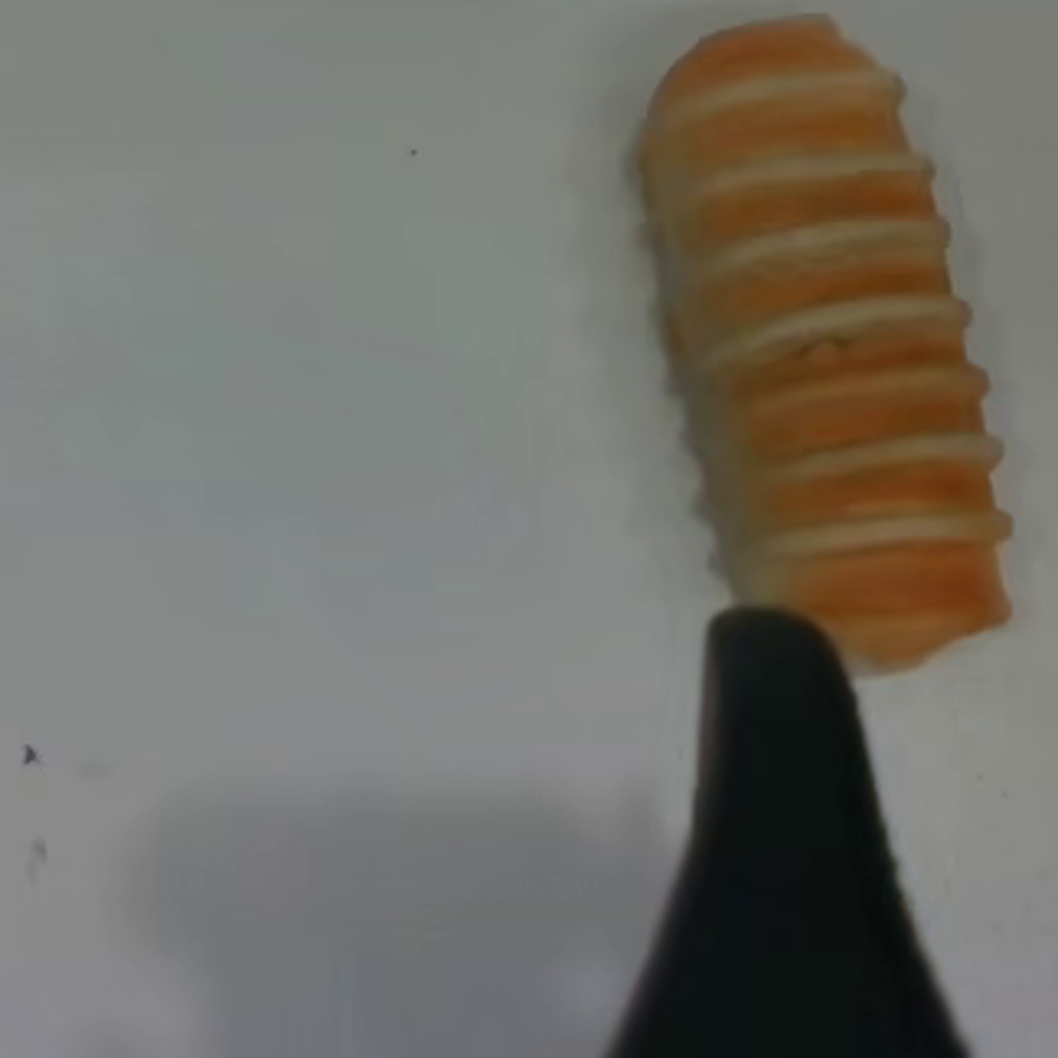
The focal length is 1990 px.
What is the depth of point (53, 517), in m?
0.458
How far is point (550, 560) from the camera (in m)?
0.454
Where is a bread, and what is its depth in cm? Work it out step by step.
Pixel: (824, 351)
Edge pixels: (741, 29), (901, 669)
Span in pixels = sqrt((901 - 741)^2 + (669 - 29)^2) = 660 px
Physical span: about 14.6 cm
Distance = focal length * physical span / span in pixels = 1990 * 14.6 / 660 = 44.0 cm
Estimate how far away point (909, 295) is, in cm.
43.1
